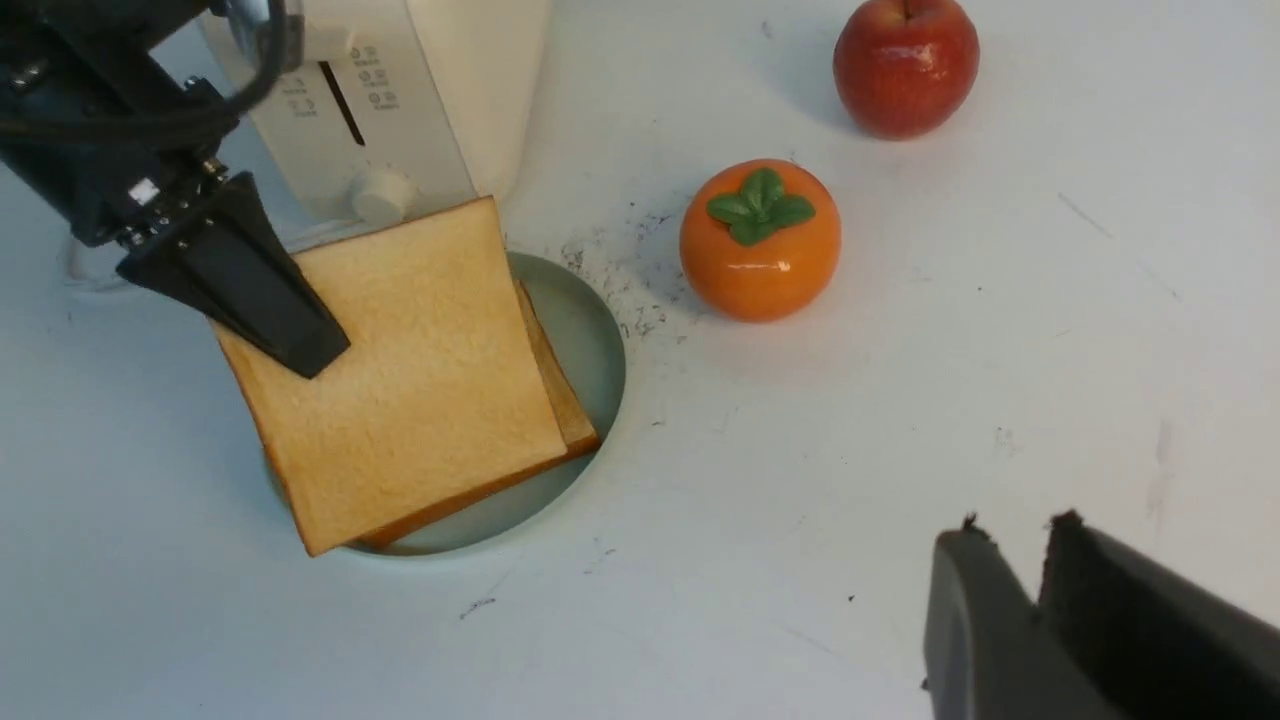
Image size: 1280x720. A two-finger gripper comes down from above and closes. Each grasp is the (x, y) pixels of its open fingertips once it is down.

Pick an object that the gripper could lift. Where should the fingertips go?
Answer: [[674, 260], [849, 244]]

